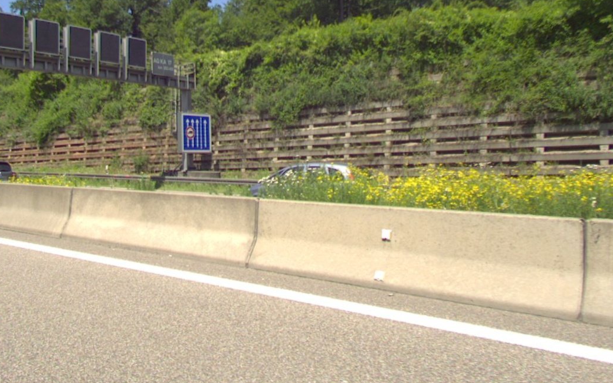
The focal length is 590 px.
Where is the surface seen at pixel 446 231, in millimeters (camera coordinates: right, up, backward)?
(1327, -361, -5999)

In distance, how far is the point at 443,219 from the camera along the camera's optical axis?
605cm

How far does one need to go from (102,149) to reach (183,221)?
39.4 meters

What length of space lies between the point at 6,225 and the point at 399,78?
24.9m

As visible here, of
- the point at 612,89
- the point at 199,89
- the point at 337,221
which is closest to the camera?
the point at 337,221

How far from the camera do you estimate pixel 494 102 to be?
28.8 m

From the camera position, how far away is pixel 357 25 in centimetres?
3339

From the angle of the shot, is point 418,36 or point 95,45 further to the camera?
point 418,36

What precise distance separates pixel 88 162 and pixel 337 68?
891 inches

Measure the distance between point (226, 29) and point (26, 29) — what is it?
4265 cm

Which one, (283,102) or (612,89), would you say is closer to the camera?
(612,89)

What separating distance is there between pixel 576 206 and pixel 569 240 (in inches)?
23.3

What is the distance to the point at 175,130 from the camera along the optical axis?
3660 cm

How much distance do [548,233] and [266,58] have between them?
32844mm

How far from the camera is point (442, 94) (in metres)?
30.5

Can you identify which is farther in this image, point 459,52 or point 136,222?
point 459,52

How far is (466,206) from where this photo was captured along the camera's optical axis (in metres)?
6.91

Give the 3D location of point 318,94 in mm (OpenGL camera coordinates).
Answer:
(619, 5419, -33960)

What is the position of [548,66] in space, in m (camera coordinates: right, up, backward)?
(10.50, 5.38, -27.37)

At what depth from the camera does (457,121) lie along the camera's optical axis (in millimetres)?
29684

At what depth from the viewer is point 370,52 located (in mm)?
33155

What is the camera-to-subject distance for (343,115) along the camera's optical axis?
33.2 metres

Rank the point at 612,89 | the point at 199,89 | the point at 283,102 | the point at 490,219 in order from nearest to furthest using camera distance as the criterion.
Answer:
the point at 490,219
the point at 612,89
the point at 283,102
the point at 199,89
